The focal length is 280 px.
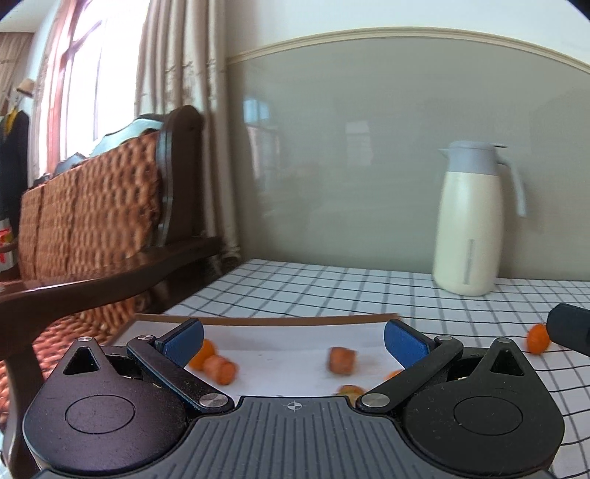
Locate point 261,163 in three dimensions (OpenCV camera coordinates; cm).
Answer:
(-8.5, -22.8, 66.1)

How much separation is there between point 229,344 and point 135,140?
23.30 inches

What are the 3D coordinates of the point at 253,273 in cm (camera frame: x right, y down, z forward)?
(-9.1, 4.1, 59.4)

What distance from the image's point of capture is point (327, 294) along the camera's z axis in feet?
1.578

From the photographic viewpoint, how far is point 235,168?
69.1cm

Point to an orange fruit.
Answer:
(203,352)

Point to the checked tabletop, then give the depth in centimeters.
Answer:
(332, 290), 49.4 centimeters

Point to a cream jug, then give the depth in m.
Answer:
[471,221], 0.394 m

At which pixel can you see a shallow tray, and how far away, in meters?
(257, 320), 0.314 meters

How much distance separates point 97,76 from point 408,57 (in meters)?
1.474

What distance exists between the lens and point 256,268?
0.629 metres

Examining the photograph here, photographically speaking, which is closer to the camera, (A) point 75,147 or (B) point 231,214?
(B) point 231,214

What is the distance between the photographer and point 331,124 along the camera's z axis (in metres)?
0.576

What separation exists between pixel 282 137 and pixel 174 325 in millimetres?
498

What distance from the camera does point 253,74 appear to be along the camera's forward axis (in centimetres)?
60.6

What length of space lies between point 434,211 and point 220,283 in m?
0.476

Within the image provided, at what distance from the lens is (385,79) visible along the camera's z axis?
50.0cm

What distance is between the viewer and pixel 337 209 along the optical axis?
61.9 cm

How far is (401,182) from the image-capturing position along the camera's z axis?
0.552 m

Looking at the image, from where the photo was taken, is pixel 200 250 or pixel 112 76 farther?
pixel 112 76

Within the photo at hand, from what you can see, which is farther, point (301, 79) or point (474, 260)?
point (301, 79)

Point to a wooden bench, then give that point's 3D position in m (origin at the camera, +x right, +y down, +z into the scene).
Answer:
[92,221], at (-0.598, -0.097, 0.651)
